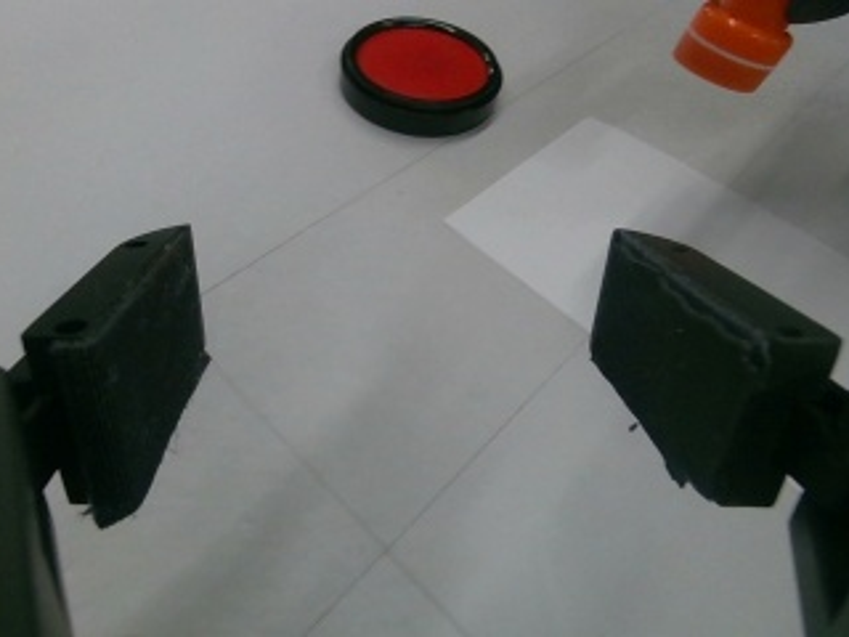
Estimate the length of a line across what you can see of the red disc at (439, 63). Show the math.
Real size ≈ 5.5 cm
Opposite edges: (359, 63), (486, 63)
Apparent size = 486 - 359 = 127 px
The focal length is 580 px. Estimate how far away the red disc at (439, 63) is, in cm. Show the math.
Depth = focal length * real size / apparent size = 580 * 5.5 / 127 = 25.1 cm
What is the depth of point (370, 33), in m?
0.251
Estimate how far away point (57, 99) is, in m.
0.227
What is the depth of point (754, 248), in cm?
21.4
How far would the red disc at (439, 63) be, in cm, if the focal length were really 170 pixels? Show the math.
Depth = focal length * real size / apparent size = 170 * 5.5 / 127 = 7.4 cm
